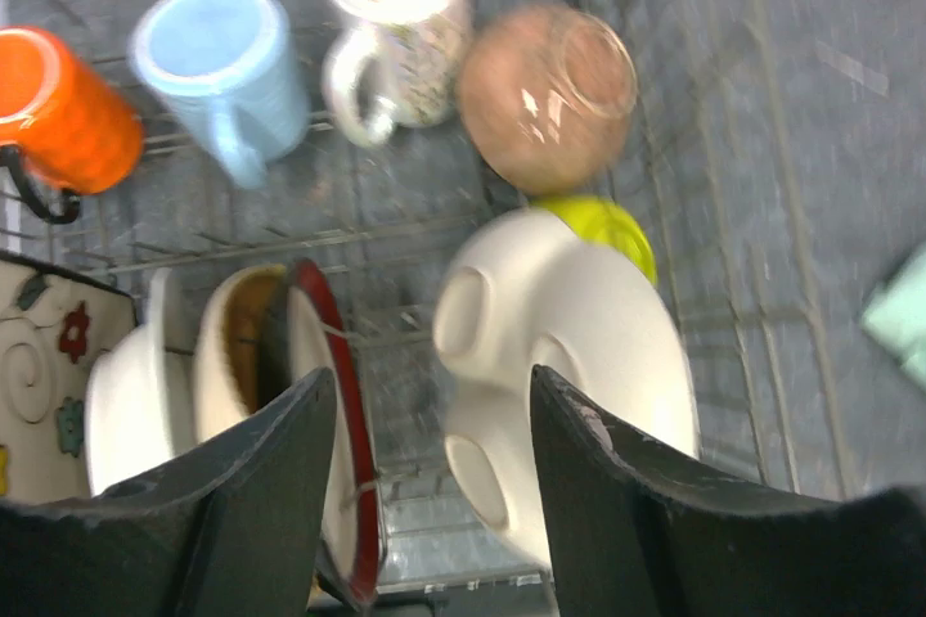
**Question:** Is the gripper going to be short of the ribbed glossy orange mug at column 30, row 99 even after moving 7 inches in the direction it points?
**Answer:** yes

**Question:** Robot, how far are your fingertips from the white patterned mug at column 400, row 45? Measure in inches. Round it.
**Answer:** 10 inches

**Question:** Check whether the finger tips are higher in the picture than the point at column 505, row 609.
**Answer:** yes

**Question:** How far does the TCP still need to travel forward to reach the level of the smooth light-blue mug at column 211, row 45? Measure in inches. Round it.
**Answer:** 11 inches

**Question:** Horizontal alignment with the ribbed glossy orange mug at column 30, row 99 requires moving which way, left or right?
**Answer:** left

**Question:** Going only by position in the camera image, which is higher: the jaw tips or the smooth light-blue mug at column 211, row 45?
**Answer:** the smooth light-blue mug at column 211, row 45

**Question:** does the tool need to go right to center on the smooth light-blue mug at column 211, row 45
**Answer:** no

